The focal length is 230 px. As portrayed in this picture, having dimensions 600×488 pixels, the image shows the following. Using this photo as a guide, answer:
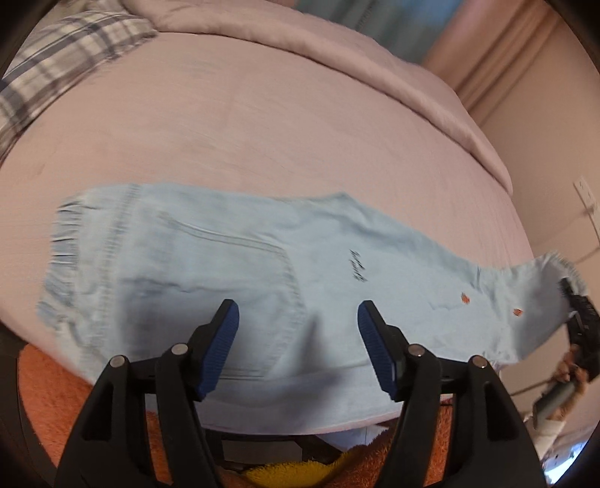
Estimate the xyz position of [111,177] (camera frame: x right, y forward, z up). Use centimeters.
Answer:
(-17.3, 15.0, 6.1)

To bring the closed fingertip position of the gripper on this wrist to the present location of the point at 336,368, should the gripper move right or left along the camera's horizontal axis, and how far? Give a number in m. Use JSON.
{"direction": "right", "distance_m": 0.026}

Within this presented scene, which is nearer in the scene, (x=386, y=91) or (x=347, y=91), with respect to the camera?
(x=347, y=91)

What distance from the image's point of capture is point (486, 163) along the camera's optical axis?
0.590 m

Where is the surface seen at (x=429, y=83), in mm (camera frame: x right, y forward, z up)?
(617, 762, 772)

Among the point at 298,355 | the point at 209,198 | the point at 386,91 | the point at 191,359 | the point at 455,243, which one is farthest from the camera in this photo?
the point at 386,91

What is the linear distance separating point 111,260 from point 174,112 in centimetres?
20.0

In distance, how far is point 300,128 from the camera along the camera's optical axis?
0.271 metres

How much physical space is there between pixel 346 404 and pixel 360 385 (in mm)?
19

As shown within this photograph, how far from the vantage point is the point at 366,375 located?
0.145m

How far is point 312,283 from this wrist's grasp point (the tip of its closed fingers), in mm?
41

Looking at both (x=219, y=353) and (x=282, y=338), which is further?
(x=282, y=338)

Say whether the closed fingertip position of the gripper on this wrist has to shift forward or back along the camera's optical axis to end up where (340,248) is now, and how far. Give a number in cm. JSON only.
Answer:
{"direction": "forward", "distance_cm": 6.5}

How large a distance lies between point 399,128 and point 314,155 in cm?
29.2

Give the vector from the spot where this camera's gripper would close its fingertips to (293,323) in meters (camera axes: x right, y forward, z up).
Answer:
(-0.004, 0.020, -0.019)

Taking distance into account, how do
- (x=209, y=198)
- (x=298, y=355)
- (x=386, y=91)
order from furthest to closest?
(x=386, y=91), (x=209, y=198), (x=298, y=355)

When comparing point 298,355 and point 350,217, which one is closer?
point 298,355

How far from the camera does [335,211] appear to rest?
0.210m

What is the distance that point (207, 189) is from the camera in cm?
17.6

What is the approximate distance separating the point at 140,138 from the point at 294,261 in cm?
20.7

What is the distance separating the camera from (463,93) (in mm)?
964

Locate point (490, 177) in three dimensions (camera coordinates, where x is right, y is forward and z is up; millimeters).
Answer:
(728, 622, 257)

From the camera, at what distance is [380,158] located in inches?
12.18

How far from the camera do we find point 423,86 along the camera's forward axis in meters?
0.695

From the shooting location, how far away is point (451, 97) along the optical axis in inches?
31.73

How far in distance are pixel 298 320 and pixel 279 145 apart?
185 mm

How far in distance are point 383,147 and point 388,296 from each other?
25.4 cm
